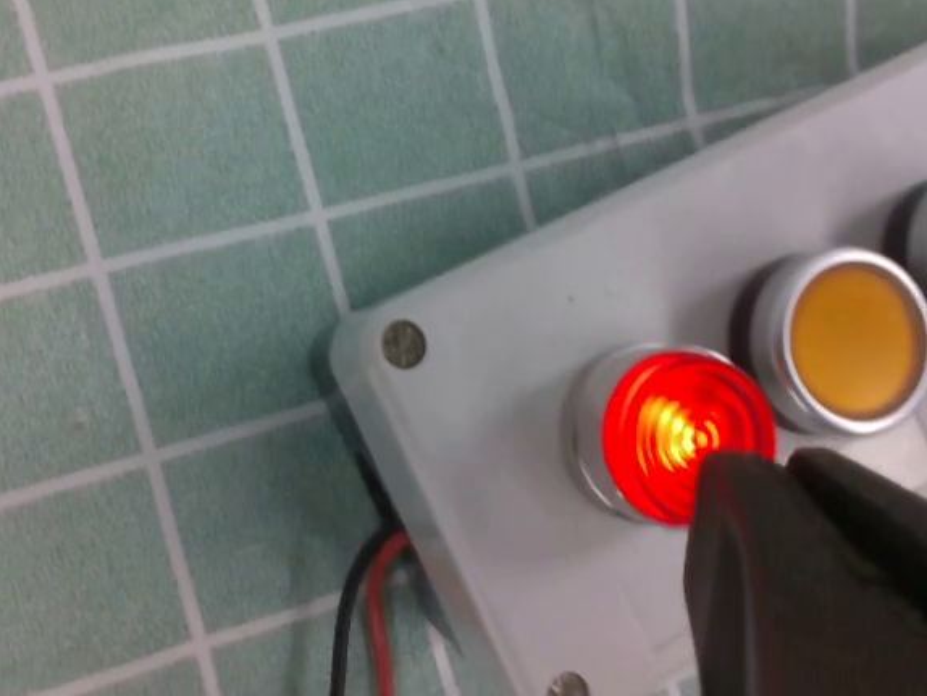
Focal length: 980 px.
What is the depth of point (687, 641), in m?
0.153
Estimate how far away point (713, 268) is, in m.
0.158
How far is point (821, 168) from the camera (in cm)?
16.3
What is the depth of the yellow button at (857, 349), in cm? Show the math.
Real size ≈ 2.4 cm
Edge pixels: (857, 264), (857, 419)
Size in the image = 419 - 264 = 155 px
Distance = focal length * real size / size in the image = 980 * 2.4 / 155 = 15.2 cm
